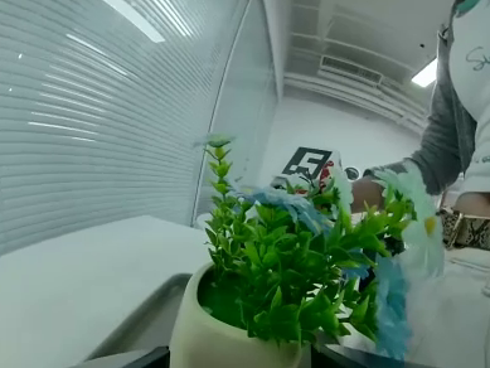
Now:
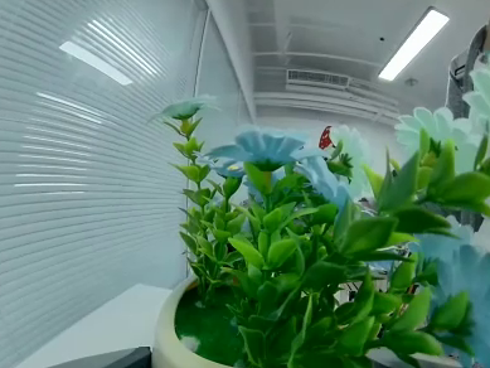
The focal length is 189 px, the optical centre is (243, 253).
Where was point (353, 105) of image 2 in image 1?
[380, 103]
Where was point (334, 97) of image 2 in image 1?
[363, 92]
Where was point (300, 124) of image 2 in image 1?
[324, 112]
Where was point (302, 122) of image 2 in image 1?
[326, 111]
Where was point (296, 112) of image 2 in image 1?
[322, 100]
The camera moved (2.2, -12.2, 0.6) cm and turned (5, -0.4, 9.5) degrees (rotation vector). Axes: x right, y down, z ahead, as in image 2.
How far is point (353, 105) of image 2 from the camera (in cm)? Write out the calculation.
Same point in image 1: (380, 103)
Lens distortion: too large to triangulate
Depth by eye ≈ 230.0 cm
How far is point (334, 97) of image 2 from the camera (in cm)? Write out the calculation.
Same point in image 1: (363, 92)
Lens distortion: too large to triangulate
Depth by eye ≈ 230.2 cm
